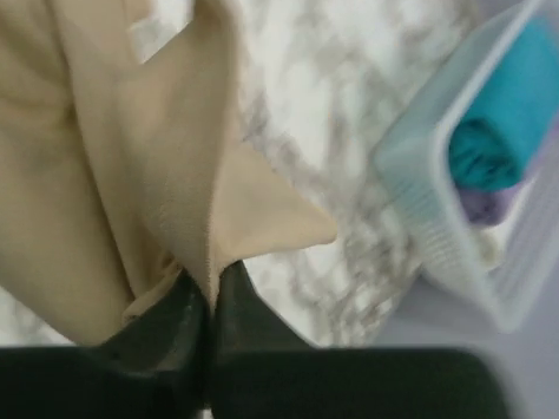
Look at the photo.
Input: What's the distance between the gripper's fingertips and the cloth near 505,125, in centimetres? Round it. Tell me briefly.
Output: Looks like 38cm.
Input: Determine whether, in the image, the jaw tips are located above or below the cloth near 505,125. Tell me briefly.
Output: In the image, the jaw tips are below the cloth near 505,125.
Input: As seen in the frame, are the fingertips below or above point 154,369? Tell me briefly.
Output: In the frame, the fingertips are above point 154,369.
